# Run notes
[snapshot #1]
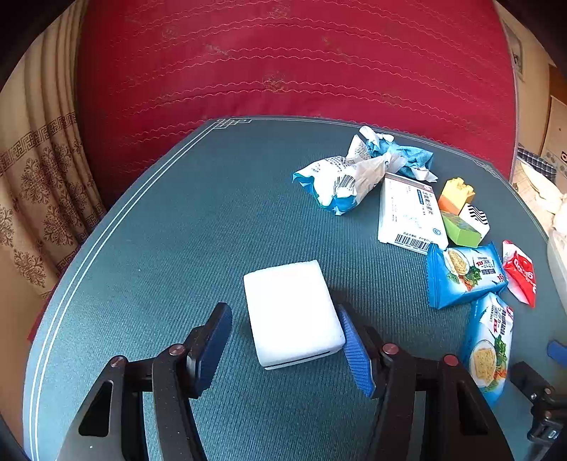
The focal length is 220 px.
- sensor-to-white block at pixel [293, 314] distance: 10.3 centimetres.
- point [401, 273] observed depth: 15.5 centimetres.
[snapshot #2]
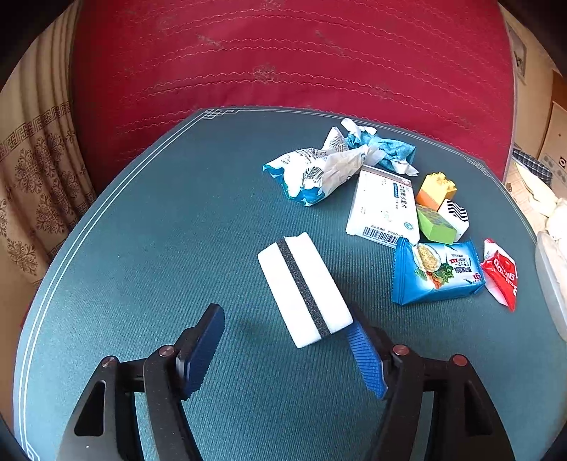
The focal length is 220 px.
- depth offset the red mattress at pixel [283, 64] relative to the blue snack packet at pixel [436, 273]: 27.2 centimetres.
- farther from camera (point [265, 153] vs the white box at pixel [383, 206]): Point [265, 153].
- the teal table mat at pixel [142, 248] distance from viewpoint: 16.4 centimetres.
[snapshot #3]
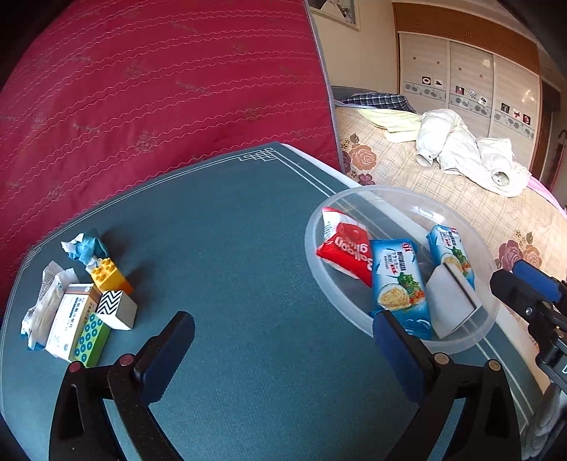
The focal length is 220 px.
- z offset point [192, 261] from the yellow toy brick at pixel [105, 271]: 6.2 centimetres.
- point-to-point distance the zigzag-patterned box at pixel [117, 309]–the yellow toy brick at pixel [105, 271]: 4.9 centimetres.
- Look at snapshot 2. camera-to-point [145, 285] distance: 14.2 centimetres.
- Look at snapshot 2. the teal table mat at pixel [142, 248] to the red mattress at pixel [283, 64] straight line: 54.3 centimetres.
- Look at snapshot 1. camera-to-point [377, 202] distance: 21.5 centimetres.
